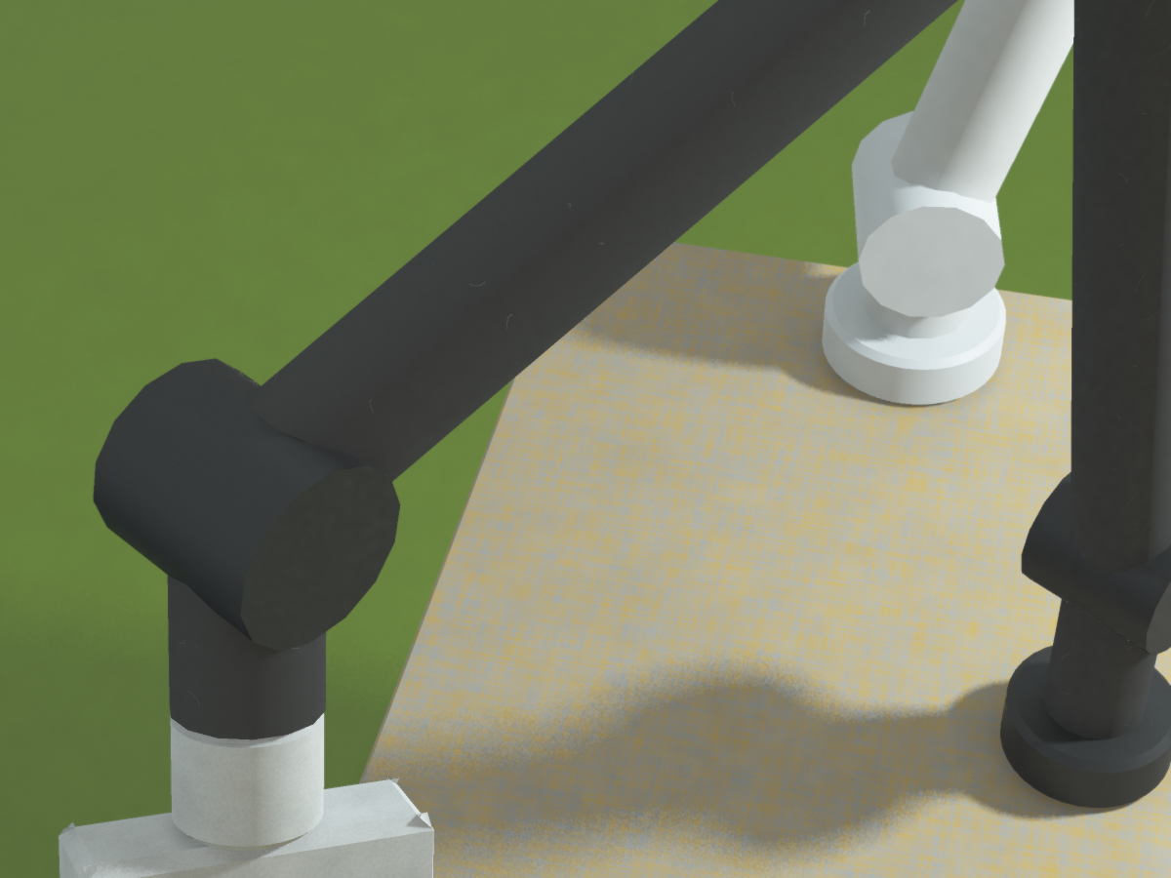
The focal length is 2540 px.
Where along the depth axis is the point at (1118, 56), counting from the camera, in m? Just the number.
0.91
Is it the point at (980, 315) or the point at (829, 74) that's farther from the camera?
point at (980, 315)
Do you think the point at (858, 97) or the point at (670, 43) is closer to the camera?
point at (670, 43)
What's the camera's distance to the point at (414, 248), in m? Just the number.
2.69
